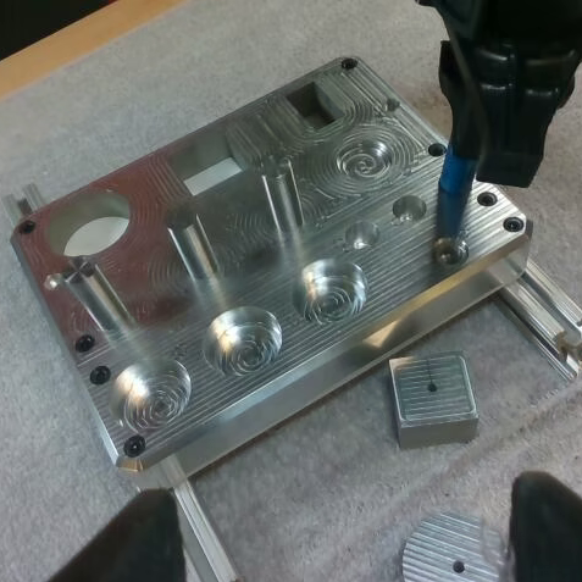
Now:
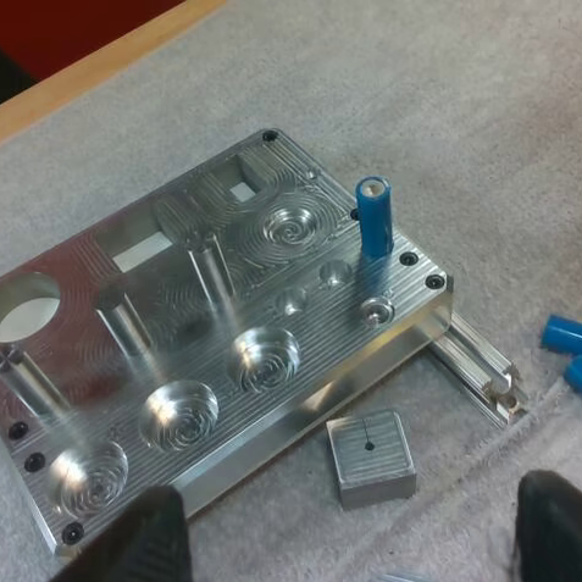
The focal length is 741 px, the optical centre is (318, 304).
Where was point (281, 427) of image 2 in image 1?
[342, 362]
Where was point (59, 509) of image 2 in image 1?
[121, 422]
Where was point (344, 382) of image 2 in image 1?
[410, 321]
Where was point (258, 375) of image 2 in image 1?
[322, 307]
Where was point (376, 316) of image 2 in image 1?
[448, 256]
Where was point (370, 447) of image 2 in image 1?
[432, 388]
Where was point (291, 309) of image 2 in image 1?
[360, 243]
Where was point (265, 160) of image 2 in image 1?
[342, 89]
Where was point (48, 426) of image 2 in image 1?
[114, 341]
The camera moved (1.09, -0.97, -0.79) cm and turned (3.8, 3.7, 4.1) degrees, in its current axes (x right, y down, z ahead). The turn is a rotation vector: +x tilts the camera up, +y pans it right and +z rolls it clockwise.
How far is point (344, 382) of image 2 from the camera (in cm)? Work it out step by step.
Match in image 1: (410, 321)
Lens distortion: small
Without the rotation = (410, 321) rotated by (-3.8, -3.7, -4.1) degrees = (365, 365)
Parallax in x = 365 - 344 = 21 px
Pixels from centre = 365 - 318 = 47 px
Depth = (focal length * move right - pixels from centre * move ahead) / parallax = (741 * 1.09 - 47 * (-0.79)) / 21 = (807.69 - (-37.13)) / 21 = 844.82 / 21 = 40.2 cm
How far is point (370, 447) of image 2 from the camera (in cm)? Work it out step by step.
Match in image 1: (432, 388)
Lens distortion: small
Without the rotation = (432, 388) rotated by (-3.8, -3.7, -4.1) degrees = (392, 431)
Parallax in x = 392 - 370 = 22 px
Pixels from centre = 392 - 318 = 74 px
Depth = (focal length * move right - pixels from centre * move ahead) / parallax = (741 * 1.09 - 74 * (-0.79)) / 22 = (807.69 - (-58.46)) / 22 = 866.15 / 22 = 39.4 cm
